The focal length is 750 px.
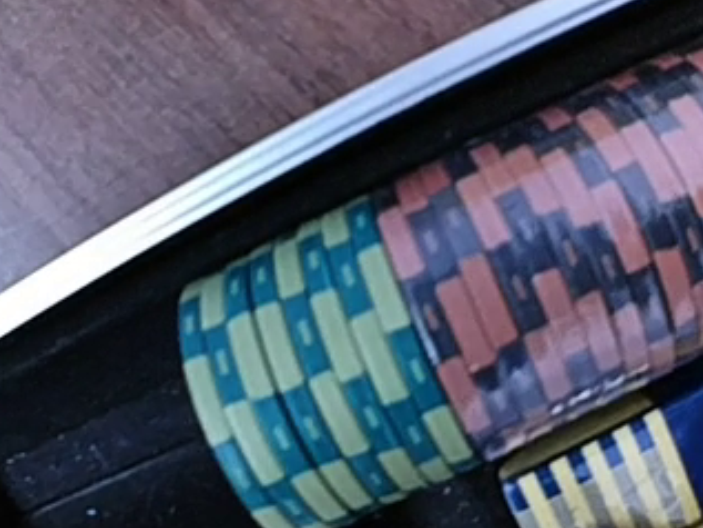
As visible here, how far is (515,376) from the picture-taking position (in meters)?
0.082

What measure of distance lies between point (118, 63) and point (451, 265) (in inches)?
2.96

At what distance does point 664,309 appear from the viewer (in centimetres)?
8.0

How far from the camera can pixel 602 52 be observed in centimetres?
9.5

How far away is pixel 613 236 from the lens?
3.12 inches

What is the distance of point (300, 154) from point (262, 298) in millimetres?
18

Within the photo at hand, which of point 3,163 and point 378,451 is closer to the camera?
point 378,451

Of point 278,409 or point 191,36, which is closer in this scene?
point 278,409

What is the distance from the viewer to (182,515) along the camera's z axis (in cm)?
12.2

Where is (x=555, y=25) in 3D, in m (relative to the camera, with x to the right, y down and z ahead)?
(0.025, -0.030, 0.087)

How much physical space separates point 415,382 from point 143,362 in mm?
58

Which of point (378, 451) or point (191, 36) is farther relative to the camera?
point (191, 36)

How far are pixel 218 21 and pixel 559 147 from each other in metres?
0.066

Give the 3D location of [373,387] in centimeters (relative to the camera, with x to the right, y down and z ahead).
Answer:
(0.2, 1.4, 8.3)

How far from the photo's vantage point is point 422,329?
0.269ft

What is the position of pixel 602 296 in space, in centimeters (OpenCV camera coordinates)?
(2.8, 0.4, 8.0)

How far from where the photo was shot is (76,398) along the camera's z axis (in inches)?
4.92

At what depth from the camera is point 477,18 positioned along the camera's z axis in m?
0.120

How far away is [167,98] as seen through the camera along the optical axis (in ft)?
0.409

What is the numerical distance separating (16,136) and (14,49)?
0.016 meters
